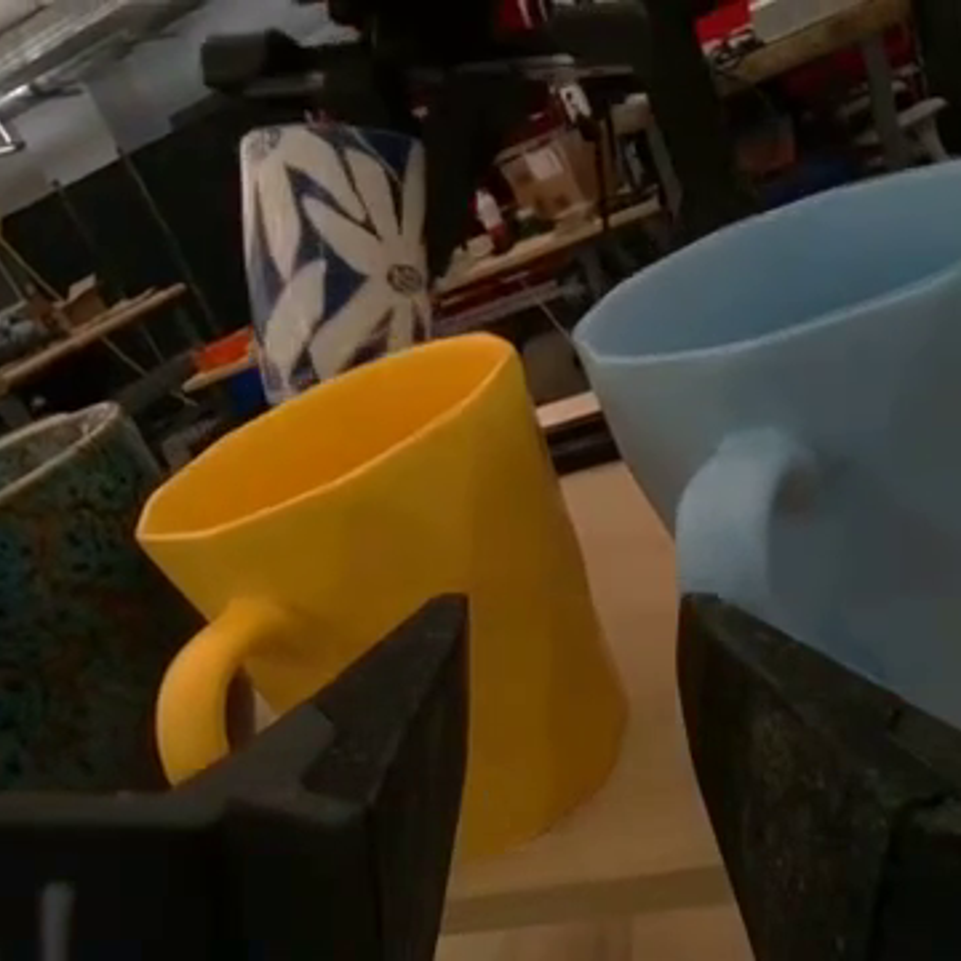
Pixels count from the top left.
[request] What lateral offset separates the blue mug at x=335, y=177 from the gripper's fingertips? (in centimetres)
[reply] 7.3 left
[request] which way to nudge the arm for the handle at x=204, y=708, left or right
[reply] left
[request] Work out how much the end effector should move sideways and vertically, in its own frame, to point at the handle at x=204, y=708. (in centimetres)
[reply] 6.3 left / 3.1 down
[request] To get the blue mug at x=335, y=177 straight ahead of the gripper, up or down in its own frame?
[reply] up
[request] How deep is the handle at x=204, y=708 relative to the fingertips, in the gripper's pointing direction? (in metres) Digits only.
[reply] 0.030
